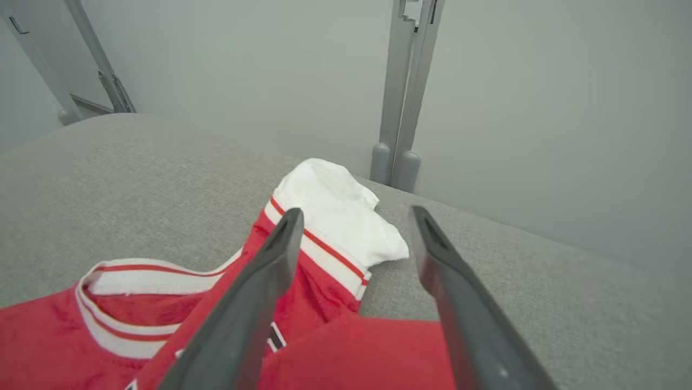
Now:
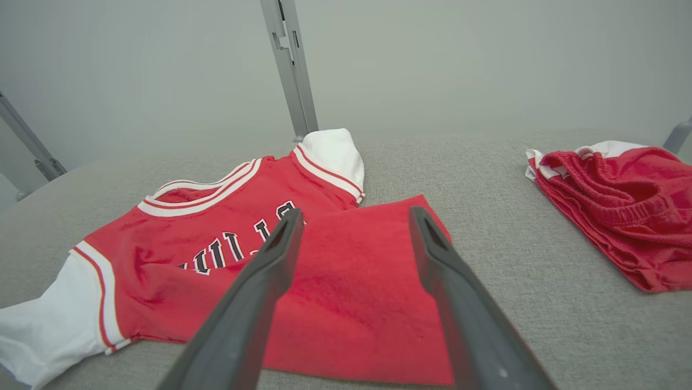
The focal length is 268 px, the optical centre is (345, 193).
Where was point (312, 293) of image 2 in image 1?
out of view
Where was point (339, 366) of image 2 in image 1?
out of view
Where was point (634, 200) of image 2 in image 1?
out of view
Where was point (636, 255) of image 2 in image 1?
out of view
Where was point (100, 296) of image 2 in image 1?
out of view
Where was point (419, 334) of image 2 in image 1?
out of view
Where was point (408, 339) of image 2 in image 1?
out of view
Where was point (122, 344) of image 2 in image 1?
out of view
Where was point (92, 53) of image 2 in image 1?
out of view
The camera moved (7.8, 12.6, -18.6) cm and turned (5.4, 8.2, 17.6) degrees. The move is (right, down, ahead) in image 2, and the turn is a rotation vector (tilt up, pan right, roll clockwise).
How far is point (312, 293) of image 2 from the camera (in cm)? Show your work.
In image 1: out of view, so can't triangulate
Depth by eye: about 19.3 cm
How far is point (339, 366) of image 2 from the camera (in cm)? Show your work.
In image 1: out of view, so can't triangulate
Depth by eye: about 16.1 cm
